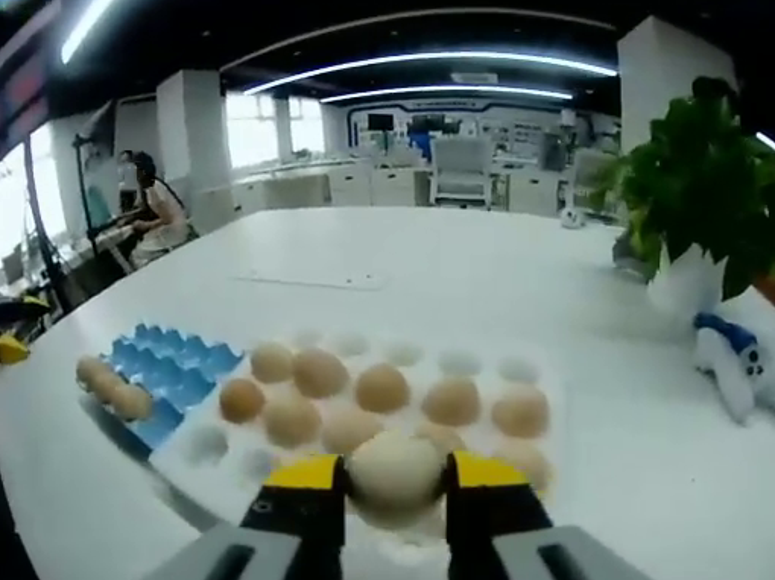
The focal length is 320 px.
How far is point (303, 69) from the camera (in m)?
4.059
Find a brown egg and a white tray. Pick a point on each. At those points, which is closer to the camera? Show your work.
Brown egg: at (380, 387), depth ≈ 22.8 cm
White tray: at (218, 462), depth ≈ 18.0 cm
Compare the depths: 18.0 < 22.8
Closer to the camera: white tray
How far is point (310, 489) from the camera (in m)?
0.077
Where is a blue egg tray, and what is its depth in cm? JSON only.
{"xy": [177, 368], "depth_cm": 27.5}
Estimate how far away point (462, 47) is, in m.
3.504
